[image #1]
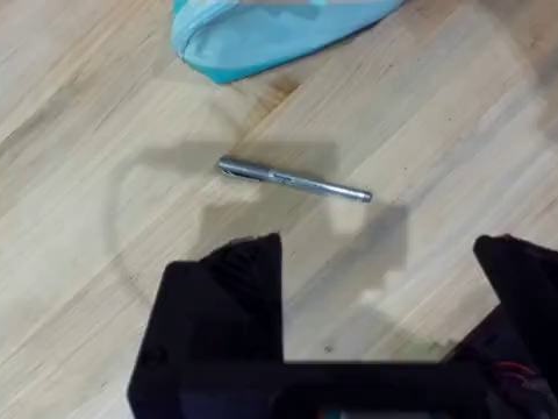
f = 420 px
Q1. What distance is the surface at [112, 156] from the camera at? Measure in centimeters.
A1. 37.5 centimeters

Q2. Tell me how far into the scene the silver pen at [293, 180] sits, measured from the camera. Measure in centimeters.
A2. 38.2 centimeters

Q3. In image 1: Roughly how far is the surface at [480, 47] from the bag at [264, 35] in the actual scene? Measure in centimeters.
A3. 21.2 centimeters

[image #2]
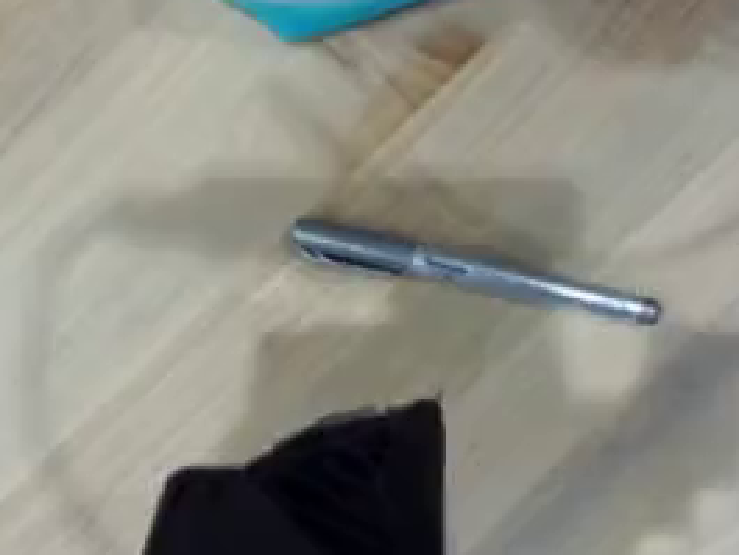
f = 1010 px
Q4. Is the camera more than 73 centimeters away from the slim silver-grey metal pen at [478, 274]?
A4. nope

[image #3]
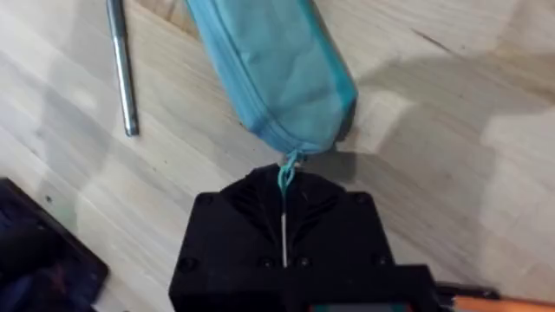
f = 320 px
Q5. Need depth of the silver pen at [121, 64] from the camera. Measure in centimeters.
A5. 30.9 centimeters

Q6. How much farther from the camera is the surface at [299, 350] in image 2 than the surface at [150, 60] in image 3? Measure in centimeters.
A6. 8.0 centimeters

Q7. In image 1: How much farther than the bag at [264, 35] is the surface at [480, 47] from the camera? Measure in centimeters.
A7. 6.8 centimeters

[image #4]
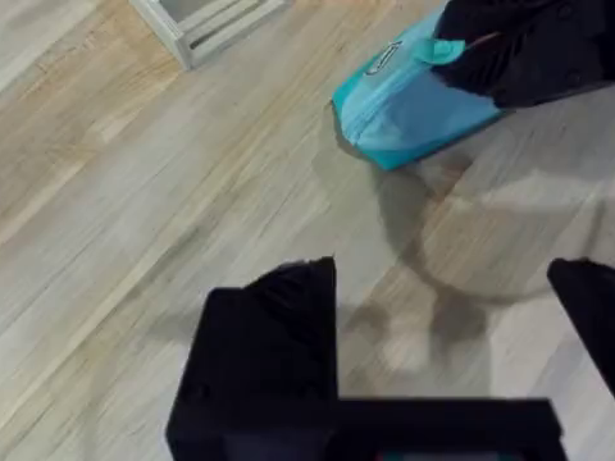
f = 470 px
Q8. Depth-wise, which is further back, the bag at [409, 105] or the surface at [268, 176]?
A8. the surface at [268, 176]

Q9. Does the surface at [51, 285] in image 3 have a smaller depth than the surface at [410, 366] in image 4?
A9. nope

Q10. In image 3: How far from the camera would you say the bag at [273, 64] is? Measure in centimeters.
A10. 18.6 centimeters

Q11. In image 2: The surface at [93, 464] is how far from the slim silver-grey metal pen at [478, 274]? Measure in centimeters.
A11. 16.1 centimeters

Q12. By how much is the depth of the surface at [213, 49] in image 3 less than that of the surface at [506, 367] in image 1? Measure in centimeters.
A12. 22.2 centimeters

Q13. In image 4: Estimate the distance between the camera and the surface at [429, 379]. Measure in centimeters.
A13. 33.5 centimeters

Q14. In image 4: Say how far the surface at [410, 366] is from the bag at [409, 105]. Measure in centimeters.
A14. 18.6 centimeters

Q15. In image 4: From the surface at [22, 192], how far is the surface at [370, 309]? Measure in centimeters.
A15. 27.1 centimeters

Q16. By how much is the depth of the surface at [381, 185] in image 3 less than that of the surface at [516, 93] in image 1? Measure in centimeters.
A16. 14.6 centimeters

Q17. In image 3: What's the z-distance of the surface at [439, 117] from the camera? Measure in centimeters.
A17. 23.2 centimeters

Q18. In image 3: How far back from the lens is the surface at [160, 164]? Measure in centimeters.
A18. 32.5 centimeters

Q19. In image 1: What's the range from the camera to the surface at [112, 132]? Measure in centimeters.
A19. 37.4 centimeters

